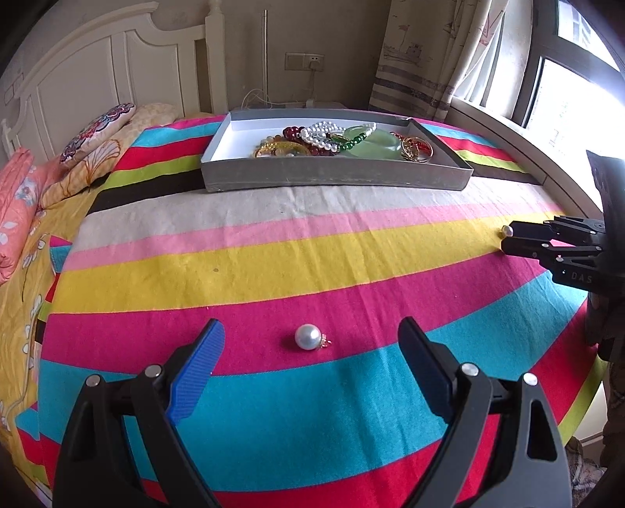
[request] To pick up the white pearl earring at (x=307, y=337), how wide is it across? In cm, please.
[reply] approximately 1.4 cm
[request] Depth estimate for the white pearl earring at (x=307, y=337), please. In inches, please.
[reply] approximately 4.6 in
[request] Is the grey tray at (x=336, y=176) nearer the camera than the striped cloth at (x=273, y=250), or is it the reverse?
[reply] the striped cloth
